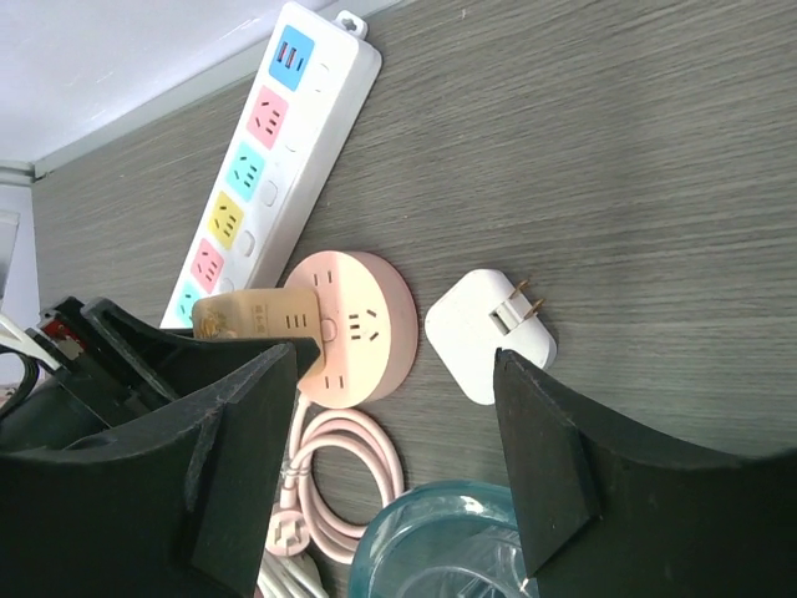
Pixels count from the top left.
1. A person stands across from the camera looking straight at it. To that person, is the white plug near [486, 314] on the right or left side of the white power strip?
left
2. Which direction, as seen by the camera, would carry the white power strip away from the white plug rather than toward it: right or left?
left
